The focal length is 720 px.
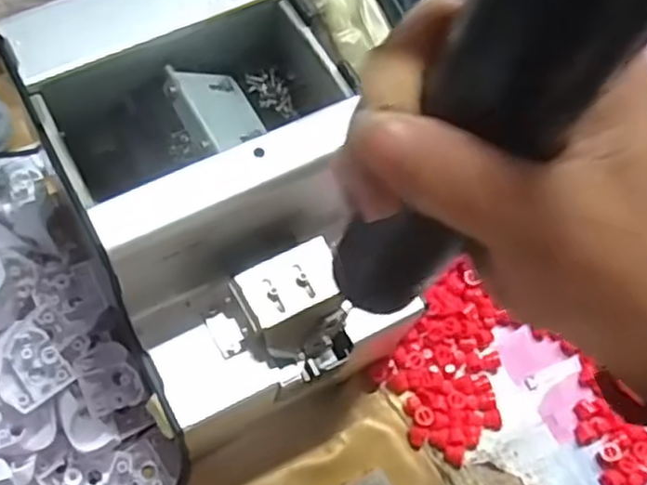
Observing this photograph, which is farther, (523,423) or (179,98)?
(523,423)

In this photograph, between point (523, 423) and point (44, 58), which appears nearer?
point (44, 58)

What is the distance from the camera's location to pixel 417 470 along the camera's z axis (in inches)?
14.74

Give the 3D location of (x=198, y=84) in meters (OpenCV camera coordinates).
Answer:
(-0.055, -0.070, 0.311)

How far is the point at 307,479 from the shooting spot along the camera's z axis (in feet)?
1.187

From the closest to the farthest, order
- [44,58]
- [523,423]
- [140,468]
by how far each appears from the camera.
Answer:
1. [44,58]
2. [140,468]
3. [523,423]

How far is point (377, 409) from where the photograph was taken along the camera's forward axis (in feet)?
1.262

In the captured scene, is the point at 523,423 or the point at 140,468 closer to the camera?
the point at 140,468

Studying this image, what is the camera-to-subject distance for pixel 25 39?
0.287 meters

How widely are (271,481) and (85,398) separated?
0.335 feet

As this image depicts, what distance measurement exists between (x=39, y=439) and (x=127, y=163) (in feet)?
0.490

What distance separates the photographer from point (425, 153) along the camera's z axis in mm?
167

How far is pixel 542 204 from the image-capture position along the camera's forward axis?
167mm

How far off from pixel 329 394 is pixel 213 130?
0.524ft

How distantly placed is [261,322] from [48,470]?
133mm

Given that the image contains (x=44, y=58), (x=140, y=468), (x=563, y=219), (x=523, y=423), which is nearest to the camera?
(x=563, y=219)

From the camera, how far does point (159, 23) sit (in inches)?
11.96

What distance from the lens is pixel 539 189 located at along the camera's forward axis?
16.7cm

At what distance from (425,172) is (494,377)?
255 millimetres

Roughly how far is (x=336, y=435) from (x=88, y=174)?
0.601ft

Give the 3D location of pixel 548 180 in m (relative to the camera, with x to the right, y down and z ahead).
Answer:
(0.050, -0.014, 0.168)

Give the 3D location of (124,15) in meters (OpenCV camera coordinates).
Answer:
(-0.086, -0.098, 0.302)

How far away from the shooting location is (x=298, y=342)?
1.031 ft
